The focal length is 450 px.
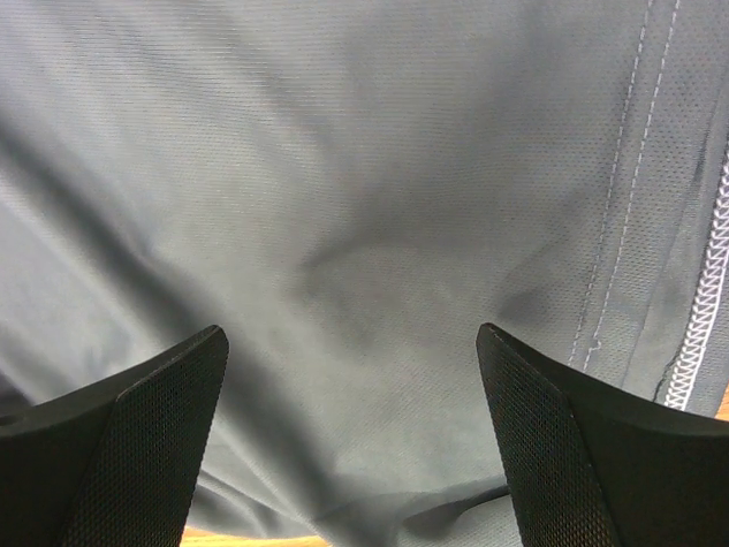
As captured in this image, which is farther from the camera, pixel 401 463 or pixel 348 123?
pixel 401 463

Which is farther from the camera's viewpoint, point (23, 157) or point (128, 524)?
point (23, 157)

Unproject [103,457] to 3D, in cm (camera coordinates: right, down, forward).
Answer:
(-4.8, 3.3, 8.1)

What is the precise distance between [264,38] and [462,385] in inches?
5.52

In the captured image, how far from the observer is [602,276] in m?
0.144

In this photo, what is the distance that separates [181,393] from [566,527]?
9.2 cm

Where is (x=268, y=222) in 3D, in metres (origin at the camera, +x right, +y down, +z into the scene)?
(-0.035, -0.018, 0.164)

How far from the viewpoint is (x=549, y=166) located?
0.132 metres

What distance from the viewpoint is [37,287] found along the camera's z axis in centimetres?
21.1

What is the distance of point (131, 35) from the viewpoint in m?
0.143

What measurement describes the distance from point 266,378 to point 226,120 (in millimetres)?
111

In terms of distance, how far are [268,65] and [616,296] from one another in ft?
0.434

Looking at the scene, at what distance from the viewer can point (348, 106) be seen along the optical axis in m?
0.138

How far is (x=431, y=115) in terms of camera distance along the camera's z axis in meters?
0.133

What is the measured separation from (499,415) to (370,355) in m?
0.065

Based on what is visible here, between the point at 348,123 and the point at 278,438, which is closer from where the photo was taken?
the point at 348,123

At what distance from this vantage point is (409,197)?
14.7cm

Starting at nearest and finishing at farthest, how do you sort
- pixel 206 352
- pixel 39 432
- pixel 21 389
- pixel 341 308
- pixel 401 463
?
pixel 39 432 < pixel 206 352 < pixel 341 308 < pixel 401 463 < pixel 21 389

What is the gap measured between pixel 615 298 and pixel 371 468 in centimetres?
13.5

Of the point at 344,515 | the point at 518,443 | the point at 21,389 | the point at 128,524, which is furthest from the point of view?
the point at 21,389

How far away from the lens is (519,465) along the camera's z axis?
0.363ft

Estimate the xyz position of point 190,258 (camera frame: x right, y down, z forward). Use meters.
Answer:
(-0.069, -0.006, 0.180)

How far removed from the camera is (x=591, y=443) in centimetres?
7.5
